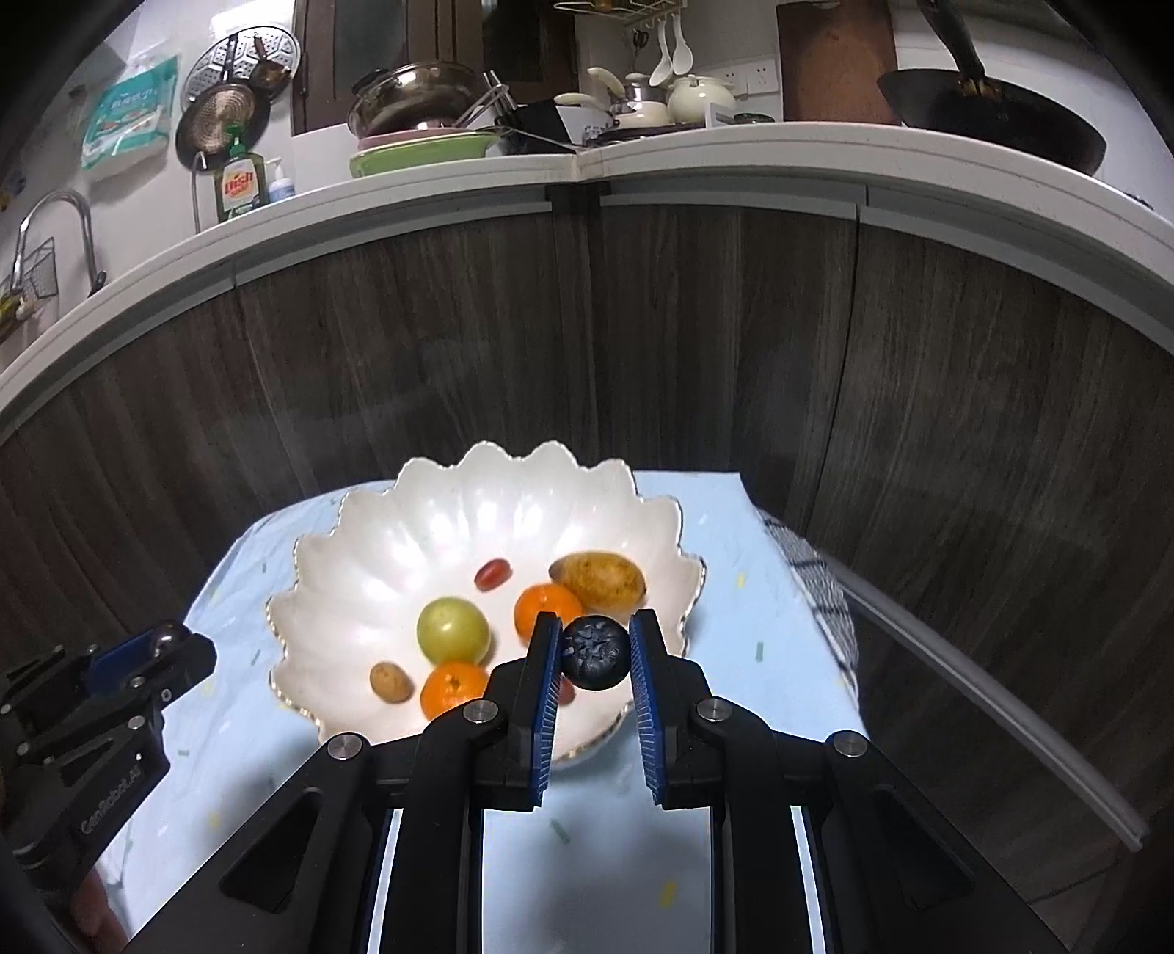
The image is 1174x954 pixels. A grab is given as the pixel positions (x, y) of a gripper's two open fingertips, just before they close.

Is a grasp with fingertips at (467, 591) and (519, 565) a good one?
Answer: Yes

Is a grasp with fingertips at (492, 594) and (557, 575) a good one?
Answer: No

